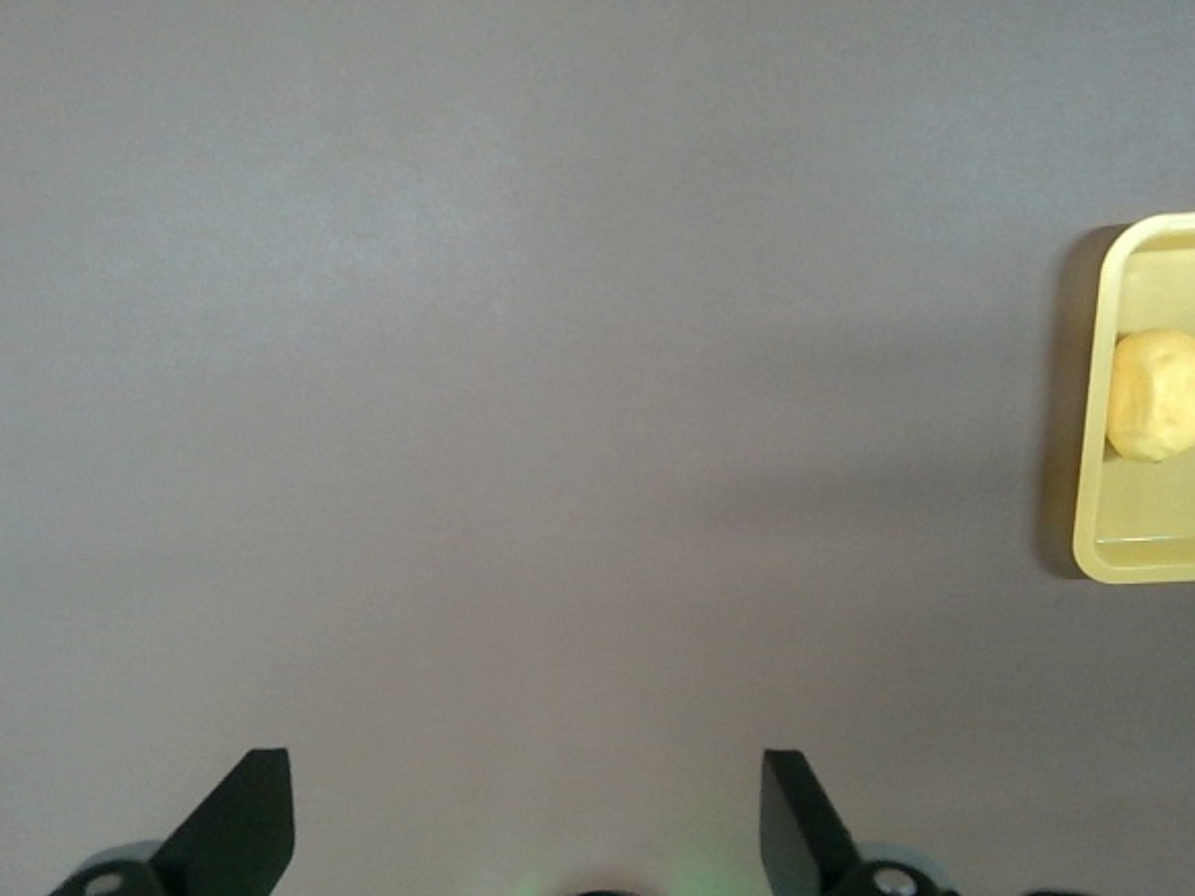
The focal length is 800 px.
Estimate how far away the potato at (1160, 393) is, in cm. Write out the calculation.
Actual size ≈ 8.9 cm
Edge pixels: (1153, 460), (1168, 329)
Apparent size = √((1168 − 1153)² + (460 − 329)²) = 132 px
Depth = focal length × actual size ÷ apparent size = 800 × 8.9 ÷ 132 = 53.9 cm
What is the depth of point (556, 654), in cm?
64.8
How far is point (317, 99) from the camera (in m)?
0.55
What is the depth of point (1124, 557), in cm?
59.0
